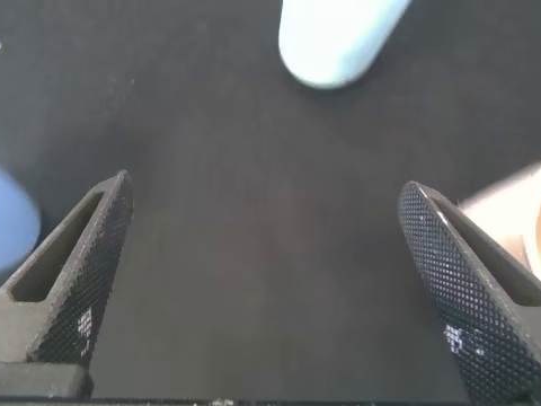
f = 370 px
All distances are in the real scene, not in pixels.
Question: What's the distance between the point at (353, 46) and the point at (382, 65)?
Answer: 7.1 centimeters.

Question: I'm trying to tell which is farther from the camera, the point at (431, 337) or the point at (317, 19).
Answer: The point at (431, 337).

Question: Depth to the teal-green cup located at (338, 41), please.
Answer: 20.9 centimeters.

